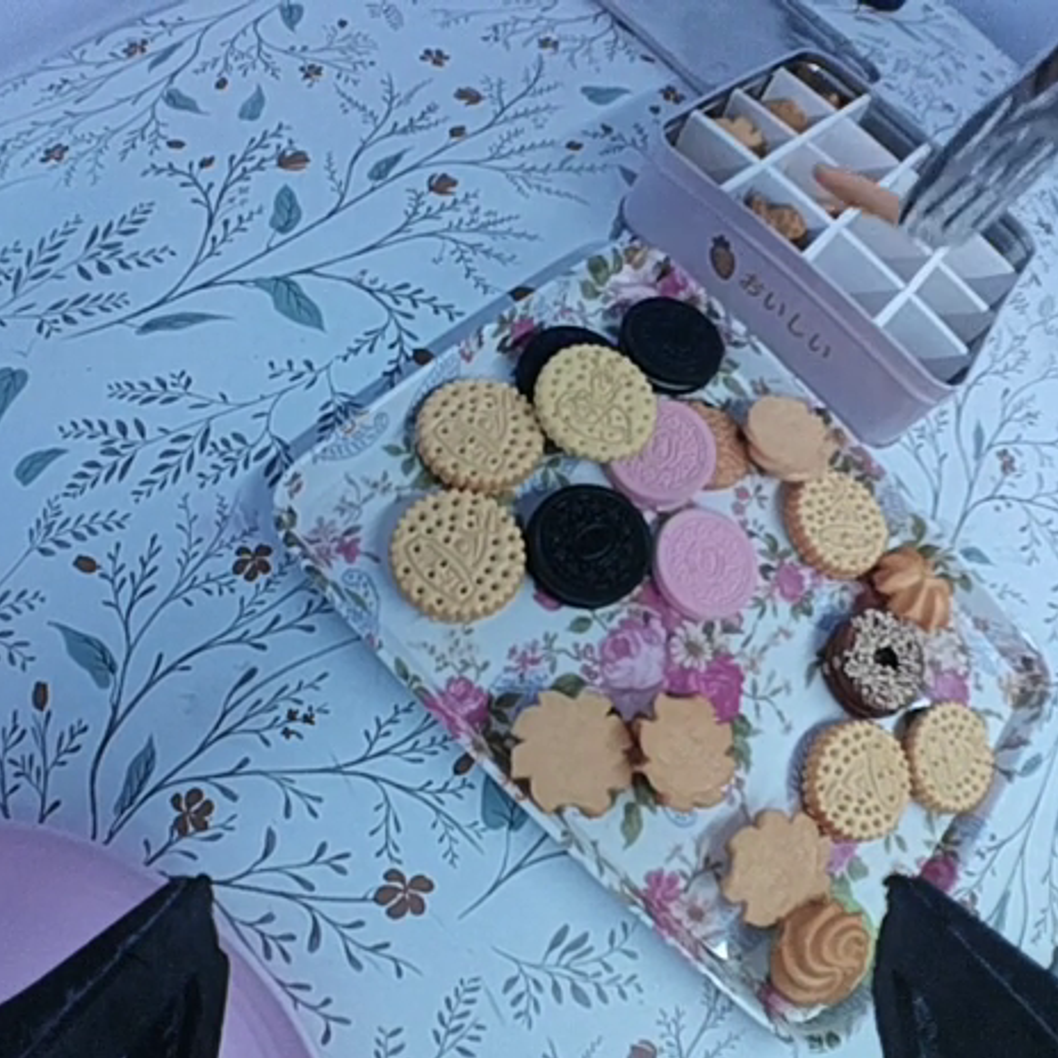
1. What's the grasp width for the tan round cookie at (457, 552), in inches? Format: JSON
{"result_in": 1.8}
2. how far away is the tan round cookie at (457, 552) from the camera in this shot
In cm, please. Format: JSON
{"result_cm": 26.7}
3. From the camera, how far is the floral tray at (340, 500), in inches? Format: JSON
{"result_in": 10.8}
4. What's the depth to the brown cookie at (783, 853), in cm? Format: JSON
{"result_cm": 25.3}
